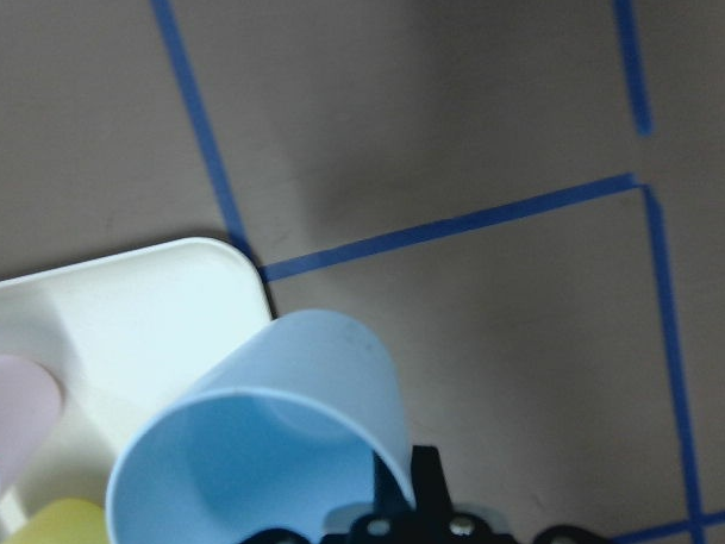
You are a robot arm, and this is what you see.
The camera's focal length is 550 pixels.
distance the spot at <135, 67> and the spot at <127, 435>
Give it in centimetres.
about 22 centimeters

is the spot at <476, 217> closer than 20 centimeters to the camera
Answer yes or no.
no

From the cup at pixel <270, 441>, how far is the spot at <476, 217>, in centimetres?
about 18 centimeters

